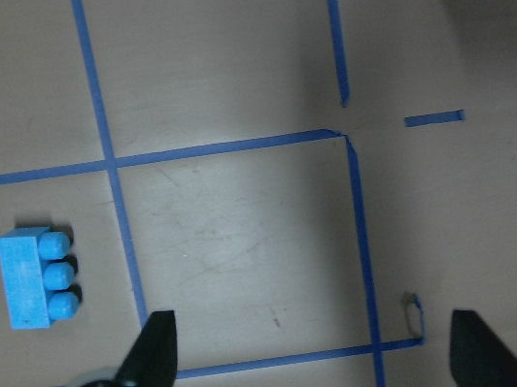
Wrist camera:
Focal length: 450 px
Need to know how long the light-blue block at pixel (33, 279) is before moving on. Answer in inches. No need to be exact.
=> I make the light-blue block at pixel (33, 279) about 4 in.
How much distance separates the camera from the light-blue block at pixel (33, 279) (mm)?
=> That's 432 mm.
